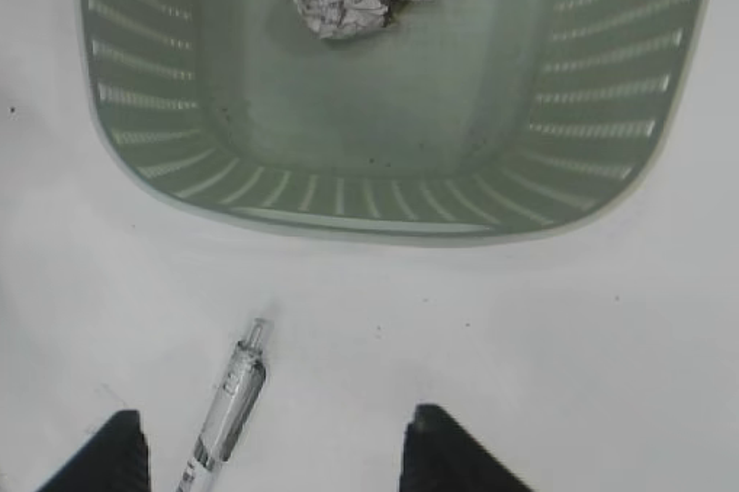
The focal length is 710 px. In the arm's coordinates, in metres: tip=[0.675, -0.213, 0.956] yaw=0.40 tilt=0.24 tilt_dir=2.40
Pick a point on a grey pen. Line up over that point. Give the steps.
Grey pen: pixel (237, 394)
Where the gripper would land: (306, 259)
Error right in the picture: about -0.026 m
Error up in the picture: about -0.052 m
Picture right, in the arm's axes = (cos(yaw), sin(yaw)) = (cos(0.40), sin(0.40)) = (0.921, 0.389)
Picture up, in the arm's axes = (-sin(yaw), cos(yaw)) = (-0.389, 0.921)
Move = error right * picture right + error up * picture up = -0.026 * (0.921, 0.389) + (-0.052) * (-0.389, 0.921) = (-0.004, -0.058) m
Goal = tip + move = (0.675, -0.213) + (-0.004, -0.058) = (0.671, -0.271) m
Distance to move = sqrt((-0.004)^2 + (-0.058)^2) = 0.058 m
Lined up before the move (within 0.02 m)? 0.058 >= 0.02, so no
